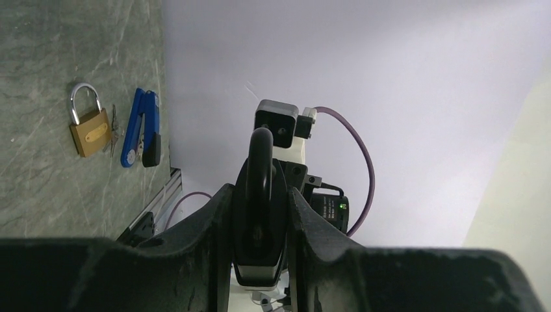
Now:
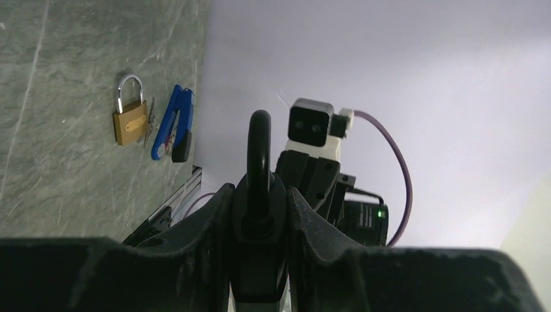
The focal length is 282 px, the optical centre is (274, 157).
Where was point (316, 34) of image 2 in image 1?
[275, 20]
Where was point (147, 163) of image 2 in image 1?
[118, 171]
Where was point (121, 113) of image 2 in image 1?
[79, 124]
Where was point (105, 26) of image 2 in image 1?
[43, 36]
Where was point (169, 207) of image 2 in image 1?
[150, 213]
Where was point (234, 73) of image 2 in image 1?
[198, 70]
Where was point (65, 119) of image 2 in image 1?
[15, 138]
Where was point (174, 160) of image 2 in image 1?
[145, 165]
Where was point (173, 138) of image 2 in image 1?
[142, 142]
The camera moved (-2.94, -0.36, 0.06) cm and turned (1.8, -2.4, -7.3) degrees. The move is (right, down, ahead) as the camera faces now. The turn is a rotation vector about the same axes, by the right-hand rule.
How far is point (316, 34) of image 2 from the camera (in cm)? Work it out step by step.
In image 1: (275, 20)
Lens distortion: small
Without the rotation = (275, 20) rotated by (-1.8, 2.4, 7.3) degrees = (303, 32)
Parallax in x = 303 − 316 = -13 px
Pixels from centre = 303 − 274 = 29 px
Depth = (focal length × move right − pixels from centre × move ahead) / parallax = (282 × (-2.94) − 29 × 0.06) / (-13) = (-829.08 − 1.74) / (-13) = -830.82 / (-13) = 63.9 cm
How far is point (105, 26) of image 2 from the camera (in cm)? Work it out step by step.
In image 1: (43, 36)
Lens distortion: small
Without the rotation = (43, 36) rotated by (-1.8, 2.4, 7.3) degrees = (81, 24)
Parallax in x = 81 − 105 = -24 px
Pixels from centre = 81 − 274 = -193 px
Depth = (focal length × move right − pixels from centre × move ahead) / parallax = (282 × (-2.94) − (-193) × 0.06) / (-24) = (-829.08 − (-11.58)) / (-24) = -817.5 / (-24) = 34.1 cm
